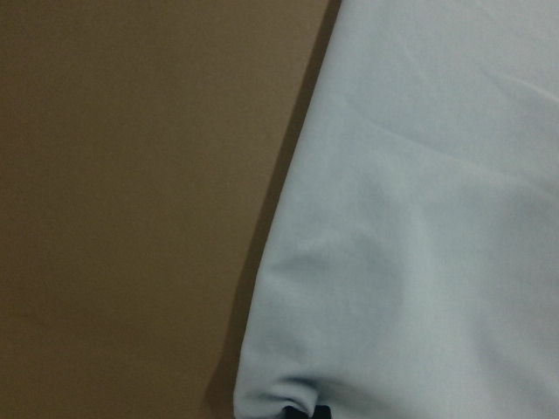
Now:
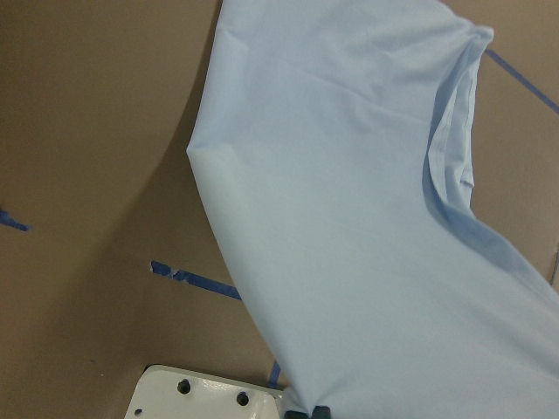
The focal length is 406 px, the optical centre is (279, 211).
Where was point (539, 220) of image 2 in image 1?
out of view
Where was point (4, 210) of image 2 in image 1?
out of view
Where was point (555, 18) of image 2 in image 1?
out of view
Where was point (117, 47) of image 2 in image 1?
out of view
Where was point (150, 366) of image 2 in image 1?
out of view
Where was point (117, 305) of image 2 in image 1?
out of view
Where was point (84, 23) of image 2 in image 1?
out of view
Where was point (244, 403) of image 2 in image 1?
out of view
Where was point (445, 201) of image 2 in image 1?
out of view
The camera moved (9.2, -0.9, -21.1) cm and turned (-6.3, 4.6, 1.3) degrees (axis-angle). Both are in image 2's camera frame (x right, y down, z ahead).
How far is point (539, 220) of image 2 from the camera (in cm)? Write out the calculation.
Same point in image 1: out of view, so can't triangulate
Estimated depth ≈ 59.5 cm
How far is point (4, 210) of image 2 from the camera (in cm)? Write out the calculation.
Same point in image 1: out of view, so can't triangulate
Estimated depth ≈ 32.5 cm
